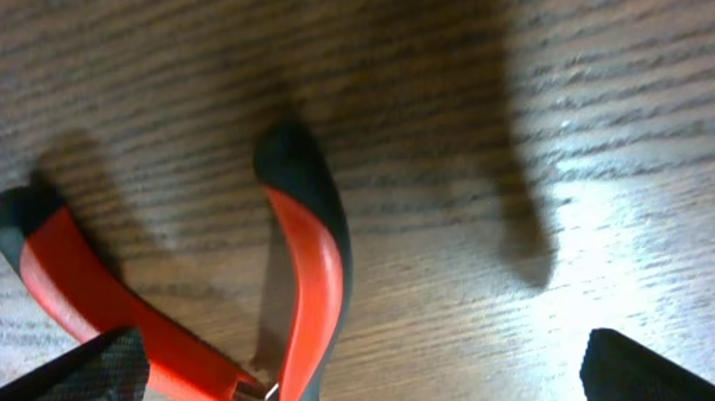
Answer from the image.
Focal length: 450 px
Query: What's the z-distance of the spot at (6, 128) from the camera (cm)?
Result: Approx. 8.8 cm
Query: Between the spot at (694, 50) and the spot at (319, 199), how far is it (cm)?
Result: Approx. 7.4 cm
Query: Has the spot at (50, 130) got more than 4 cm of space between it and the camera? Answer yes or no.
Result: Yes
